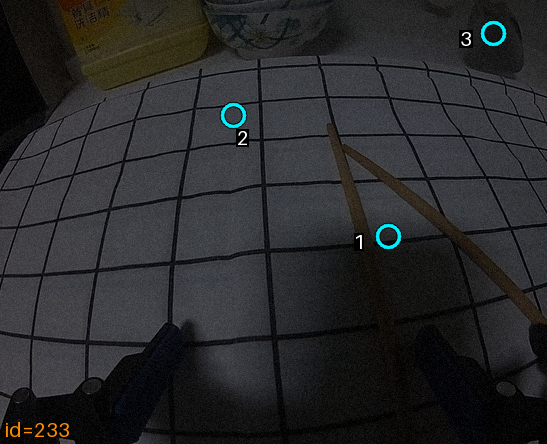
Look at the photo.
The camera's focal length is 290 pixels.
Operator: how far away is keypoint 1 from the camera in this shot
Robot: 13.3 centimeters.
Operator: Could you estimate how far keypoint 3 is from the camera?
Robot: 20.0 centimeters.
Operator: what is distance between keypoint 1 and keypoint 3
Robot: 29.5 centimeters.
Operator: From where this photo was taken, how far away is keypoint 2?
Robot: 18.8 centimeters.
